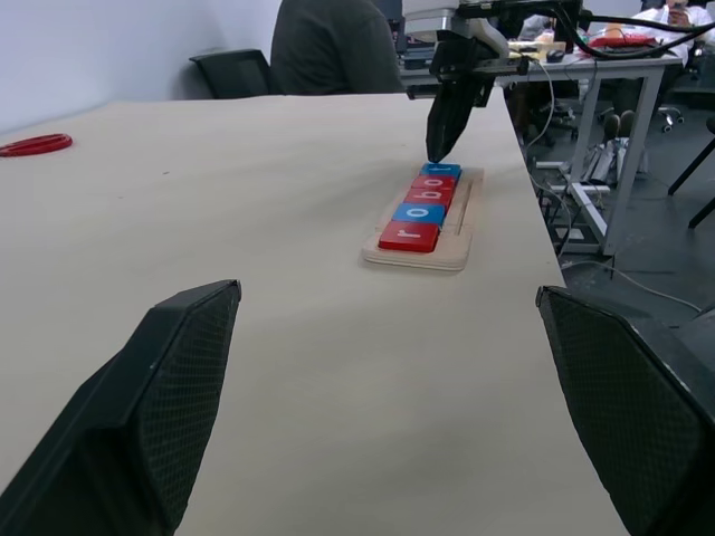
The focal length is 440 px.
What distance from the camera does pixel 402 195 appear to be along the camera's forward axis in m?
0.33

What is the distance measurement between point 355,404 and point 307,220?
7.24 inches

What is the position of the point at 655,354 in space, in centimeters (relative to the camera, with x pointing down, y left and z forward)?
(1.3, -4.5, 6.5)

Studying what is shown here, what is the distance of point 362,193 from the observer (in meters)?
0.36

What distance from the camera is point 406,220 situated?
281mm

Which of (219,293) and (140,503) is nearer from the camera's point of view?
(140,503)

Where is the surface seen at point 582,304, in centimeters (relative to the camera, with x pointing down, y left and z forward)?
(0.7, -4.3, 8.4)

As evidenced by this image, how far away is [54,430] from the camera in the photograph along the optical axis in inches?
2.22

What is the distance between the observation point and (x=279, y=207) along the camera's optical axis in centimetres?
34.6

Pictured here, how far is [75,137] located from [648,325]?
764mm

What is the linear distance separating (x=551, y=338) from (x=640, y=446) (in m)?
0.03

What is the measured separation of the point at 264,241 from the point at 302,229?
29mm

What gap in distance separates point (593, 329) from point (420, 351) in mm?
110

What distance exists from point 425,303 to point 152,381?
0.559 ft

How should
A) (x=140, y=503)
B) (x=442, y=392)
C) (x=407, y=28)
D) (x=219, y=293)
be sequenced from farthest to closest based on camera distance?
1. (x=407, y=28)
2. (x=442, y=392)
3. (x=219, y=293)
4. (x=140, y=503)

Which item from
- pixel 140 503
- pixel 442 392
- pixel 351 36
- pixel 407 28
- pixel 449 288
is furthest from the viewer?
pixel 351 36

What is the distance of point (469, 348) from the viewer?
184mm

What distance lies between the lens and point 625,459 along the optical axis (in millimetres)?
70

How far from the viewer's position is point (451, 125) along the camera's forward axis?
376 mm

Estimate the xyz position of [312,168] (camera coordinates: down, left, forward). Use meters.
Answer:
(-0.098, 0.044, 0.425)

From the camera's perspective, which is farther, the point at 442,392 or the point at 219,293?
the point at 442,392

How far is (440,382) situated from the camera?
0.17 meters

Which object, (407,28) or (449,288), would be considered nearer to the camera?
(449,288)
